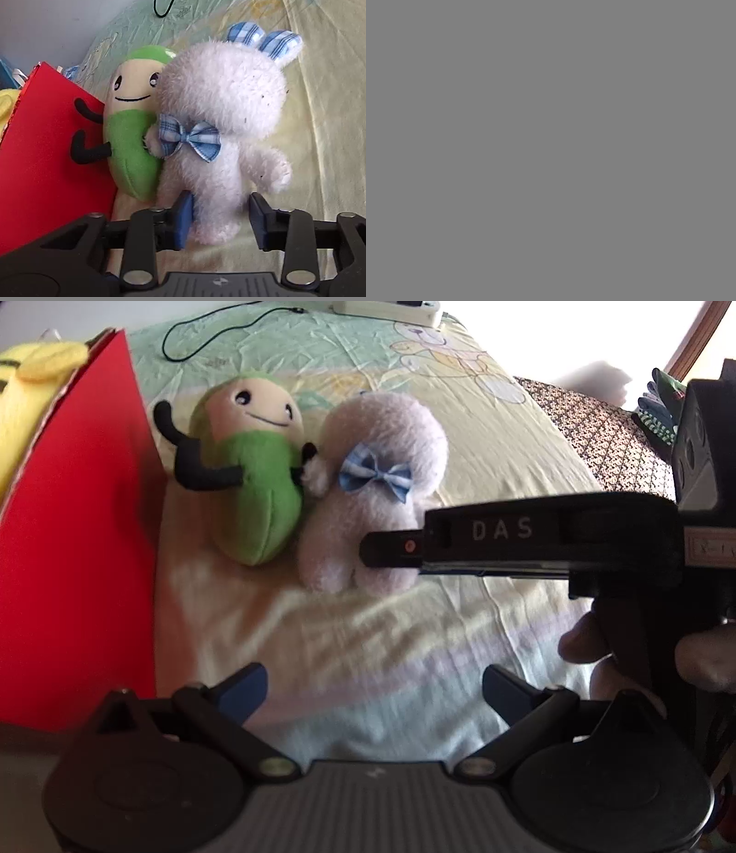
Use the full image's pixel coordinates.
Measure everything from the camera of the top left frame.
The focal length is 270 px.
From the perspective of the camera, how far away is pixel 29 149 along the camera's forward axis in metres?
0.22

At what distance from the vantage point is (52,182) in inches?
9.22

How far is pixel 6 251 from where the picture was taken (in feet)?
0.61

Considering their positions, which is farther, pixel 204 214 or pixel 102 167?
pixel 102 167

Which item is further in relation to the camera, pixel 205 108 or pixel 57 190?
pixel 57 190

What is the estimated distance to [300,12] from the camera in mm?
211

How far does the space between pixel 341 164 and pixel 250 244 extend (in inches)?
2.78

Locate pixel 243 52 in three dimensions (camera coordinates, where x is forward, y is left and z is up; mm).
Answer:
(141, -32, 52)

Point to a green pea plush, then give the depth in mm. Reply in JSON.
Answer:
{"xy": [131, 142], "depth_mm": 200}

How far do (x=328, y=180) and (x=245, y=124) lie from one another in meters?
0.06

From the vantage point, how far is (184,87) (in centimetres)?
14.3

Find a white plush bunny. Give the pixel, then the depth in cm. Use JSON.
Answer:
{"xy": [221, 111], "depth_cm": 13.9}

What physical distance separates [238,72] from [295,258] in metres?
0.10

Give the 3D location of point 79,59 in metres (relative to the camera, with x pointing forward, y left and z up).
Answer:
(0.860, 0.358, 0.292)

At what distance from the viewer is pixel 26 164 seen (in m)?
0.22

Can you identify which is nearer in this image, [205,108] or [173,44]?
[205,108]

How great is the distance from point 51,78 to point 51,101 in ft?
0.07

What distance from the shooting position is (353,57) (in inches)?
6.15

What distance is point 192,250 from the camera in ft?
0.61

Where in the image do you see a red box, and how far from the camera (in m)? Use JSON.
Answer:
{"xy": [46, 167], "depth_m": 0.231}
